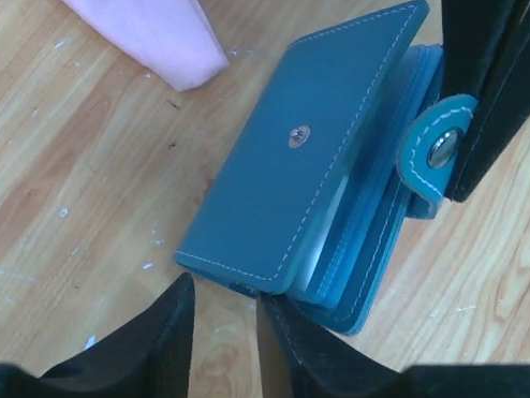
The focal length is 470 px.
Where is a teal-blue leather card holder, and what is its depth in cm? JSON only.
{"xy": [311, 200], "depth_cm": 13.2}
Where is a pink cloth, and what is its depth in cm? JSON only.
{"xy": [134, 1], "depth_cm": 19.7}
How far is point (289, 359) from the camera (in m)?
0.082
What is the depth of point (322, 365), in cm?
8.0
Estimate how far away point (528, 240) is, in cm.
20.4
